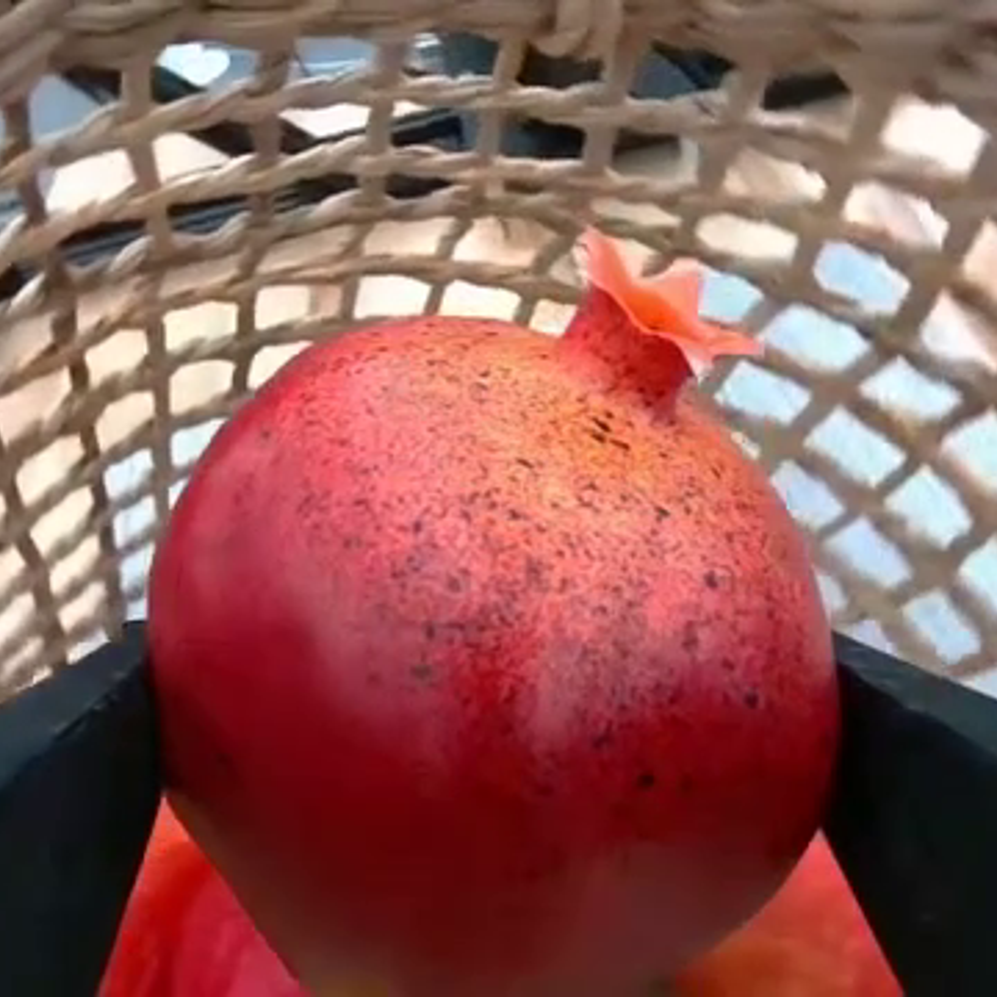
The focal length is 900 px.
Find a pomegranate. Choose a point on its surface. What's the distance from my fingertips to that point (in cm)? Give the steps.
Where the fingertips would meet: at (493, 655), depth ≈ 10.9 cm
Pomegranate: at (494, 666), depth ≈ 7.5 cm
Forward = object depth − fingertip depth = 7.5 − 10.9 = -3.4 cm
Right of the fingertips ≈ -0.3 cm
Down from the fingertips ≈ -0.5 cm
Total distance = √(forward² + right² + down²) = √((-3.4)² + (-0.3)² + (-0.5)²) = 3.4 cm
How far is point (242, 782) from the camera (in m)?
0.08
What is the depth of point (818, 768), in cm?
8.6
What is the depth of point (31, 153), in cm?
17.7
